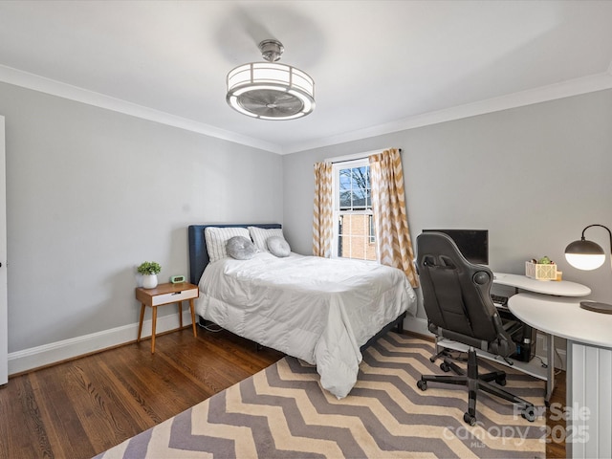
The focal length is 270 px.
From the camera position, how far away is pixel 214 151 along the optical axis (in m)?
3.54

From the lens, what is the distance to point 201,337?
9.78 ft

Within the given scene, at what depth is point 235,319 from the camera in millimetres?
2693

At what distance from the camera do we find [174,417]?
1.74 meters

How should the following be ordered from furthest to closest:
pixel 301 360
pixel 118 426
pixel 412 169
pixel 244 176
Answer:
pixel 244 176 > pixel 412 169 > pixel 301 360 > pixel 118 426

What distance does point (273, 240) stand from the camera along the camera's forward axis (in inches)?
146

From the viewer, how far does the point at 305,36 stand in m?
1.76

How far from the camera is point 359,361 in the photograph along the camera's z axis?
2.00m

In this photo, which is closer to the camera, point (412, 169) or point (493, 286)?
point (493, 286)

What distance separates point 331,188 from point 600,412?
3144mm

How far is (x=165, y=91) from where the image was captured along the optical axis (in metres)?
2.51

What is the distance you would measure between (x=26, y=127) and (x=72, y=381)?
213 centimetres

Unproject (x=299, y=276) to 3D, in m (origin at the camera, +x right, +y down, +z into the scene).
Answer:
(-0.06, 0.45, 2.54)

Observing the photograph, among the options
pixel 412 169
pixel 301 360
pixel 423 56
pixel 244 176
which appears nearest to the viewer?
pixel 423 56

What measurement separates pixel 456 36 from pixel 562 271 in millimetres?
2150

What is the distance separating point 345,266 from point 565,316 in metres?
1.87

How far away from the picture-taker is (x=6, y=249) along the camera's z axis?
211 cm

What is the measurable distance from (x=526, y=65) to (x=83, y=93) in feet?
12.5

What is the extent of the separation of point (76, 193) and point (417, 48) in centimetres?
313

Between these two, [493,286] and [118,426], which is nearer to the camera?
[118,426]

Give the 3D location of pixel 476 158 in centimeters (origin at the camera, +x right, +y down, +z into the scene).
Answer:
(176, -74, 277)

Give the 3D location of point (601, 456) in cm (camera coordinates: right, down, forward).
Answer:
(129, 99, 117)
